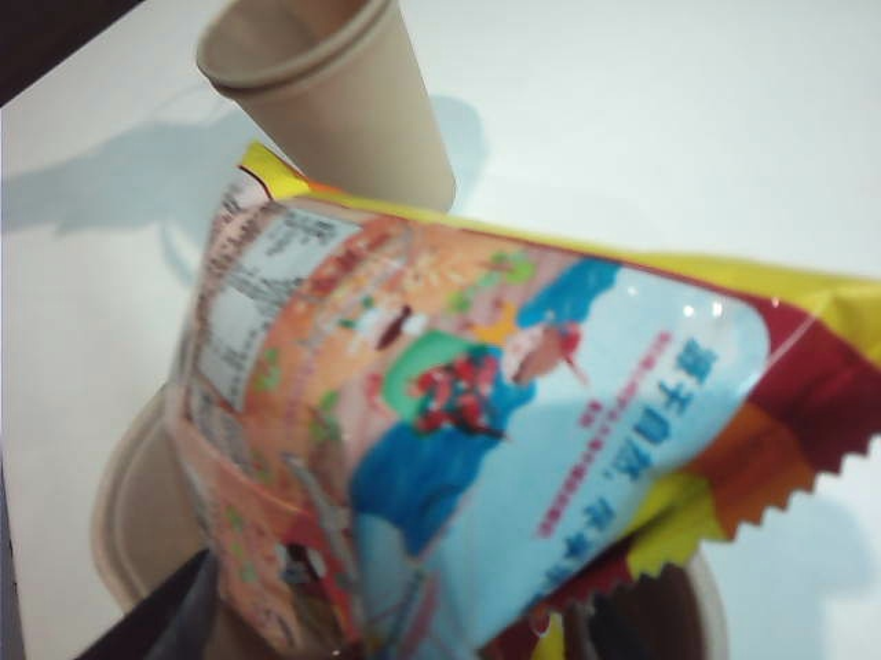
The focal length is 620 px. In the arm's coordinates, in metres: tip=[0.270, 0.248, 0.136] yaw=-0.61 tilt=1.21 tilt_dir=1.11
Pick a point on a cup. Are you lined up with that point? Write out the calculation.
Cup: pixel (322, 72)
Where the gripper would land if it went straight down: (389, 571)
Error right in the image: about -0.038 m
Error up in the image: about 0.160 m
Image right, in the arm's axes = (cos(yaw), sin(yaw)) = (cos(-0.61), sin(-0.61)) = (0.820, -0.573)
Image up, in the arm's axes = (-sin(yaw), cos(yaw)) = (0.573, 0.820)
Move = error right * image right + error up * image up = -0.038 * (0.820, -0.573) + 0.160 * (0.573, 0.820) = (0.061, 0.153) m
Goal = tip + move = (0.270, 0.248) + (0.061, 0.153) = (0.331, 0.401) m
Length of the move = sqrt(0.061^2 + 0.153^2) = 0.165 m
Lined up (within 0.02 m)? 0.165 >= 0.02, so no
